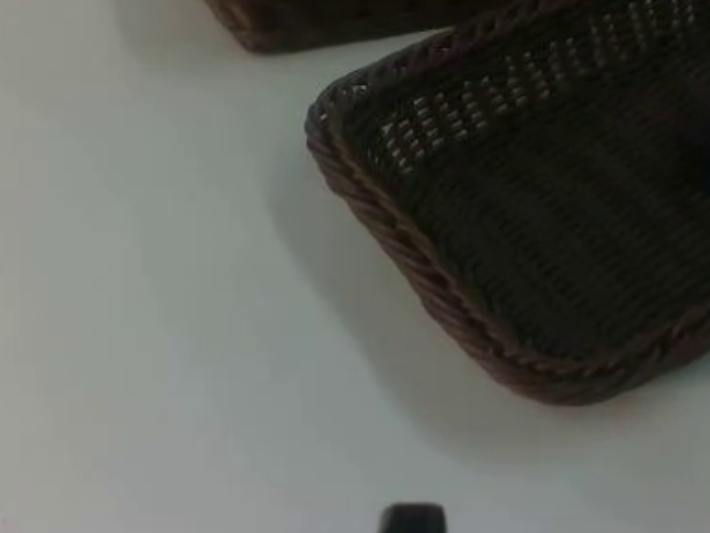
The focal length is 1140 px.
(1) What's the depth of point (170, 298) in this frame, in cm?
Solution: about 50.7 cm
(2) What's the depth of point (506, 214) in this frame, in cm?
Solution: about 50.4 cm
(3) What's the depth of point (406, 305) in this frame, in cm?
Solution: about 49.3 cm
